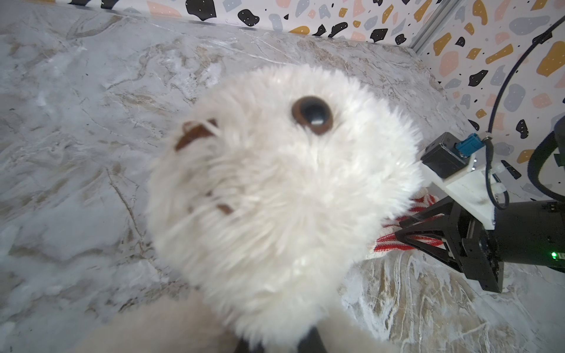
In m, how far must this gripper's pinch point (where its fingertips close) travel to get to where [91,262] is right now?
0.205

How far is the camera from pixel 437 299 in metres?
0.277

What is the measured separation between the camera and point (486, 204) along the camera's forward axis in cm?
20.0

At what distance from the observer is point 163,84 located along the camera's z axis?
30.1 centimetres

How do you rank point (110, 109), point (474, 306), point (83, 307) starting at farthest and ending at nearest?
point (474, 306), point (110, 109), point (83, 307)

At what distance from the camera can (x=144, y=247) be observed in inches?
8.15

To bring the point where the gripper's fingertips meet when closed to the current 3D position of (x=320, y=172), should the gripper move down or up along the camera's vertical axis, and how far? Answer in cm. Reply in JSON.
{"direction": "up", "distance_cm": 5.5}

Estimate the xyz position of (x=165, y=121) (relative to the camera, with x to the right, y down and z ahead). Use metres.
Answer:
(-0.157, -0.084, 0.276)

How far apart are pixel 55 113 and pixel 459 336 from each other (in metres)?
0.581

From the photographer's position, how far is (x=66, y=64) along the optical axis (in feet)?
0.890

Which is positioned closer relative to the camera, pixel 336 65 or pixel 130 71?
pixel 130 71

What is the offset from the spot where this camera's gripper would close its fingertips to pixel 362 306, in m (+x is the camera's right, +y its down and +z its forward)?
(0.104, 0.088, 0.150)

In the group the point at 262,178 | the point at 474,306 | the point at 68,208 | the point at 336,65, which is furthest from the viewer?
the point at 336,65

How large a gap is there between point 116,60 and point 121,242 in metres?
0.262

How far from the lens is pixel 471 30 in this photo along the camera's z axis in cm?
54.7

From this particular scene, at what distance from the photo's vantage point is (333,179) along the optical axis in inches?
2.42

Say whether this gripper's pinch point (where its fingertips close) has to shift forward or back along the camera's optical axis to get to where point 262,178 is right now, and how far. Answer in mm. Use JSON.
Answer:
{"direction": "back", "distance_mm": 38}

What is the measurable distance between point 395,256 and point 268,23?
0.526 m

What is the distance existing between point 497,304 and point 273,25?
0.655 metres

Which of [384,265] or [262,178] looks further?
[384,265]

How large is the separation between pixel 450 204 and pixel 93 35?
553 mm

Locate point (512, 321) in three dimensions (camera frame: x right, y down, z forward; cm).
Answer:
(35.4, 19.0, 29.8)

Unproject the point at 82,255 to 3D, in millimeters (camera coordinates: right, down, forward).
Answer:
(-190, 63, 191)

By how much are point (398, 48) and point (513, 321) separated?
65.1cm

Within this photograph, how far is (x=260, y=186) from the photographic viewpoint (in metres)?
0.055

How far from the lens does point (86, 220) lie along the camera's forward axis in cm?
20.3

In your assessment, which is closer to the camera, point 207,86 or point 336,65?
point 207,86
